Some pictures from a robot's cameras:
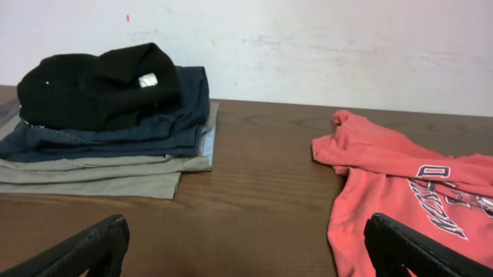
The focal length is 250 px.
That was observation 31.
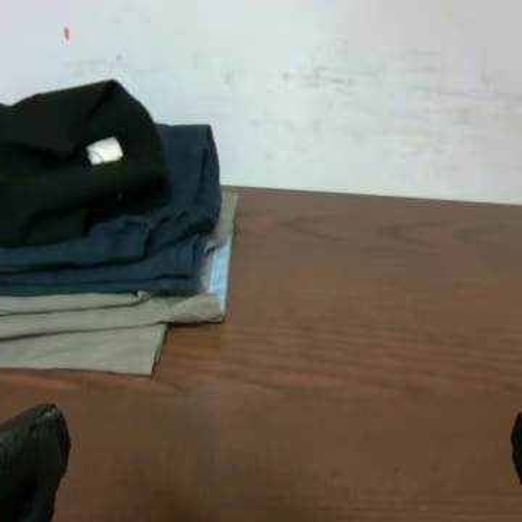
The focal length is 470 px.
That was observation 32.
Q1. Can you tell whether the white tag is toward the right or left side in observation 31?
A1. left

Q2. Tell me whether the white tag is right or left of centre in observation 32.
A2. left

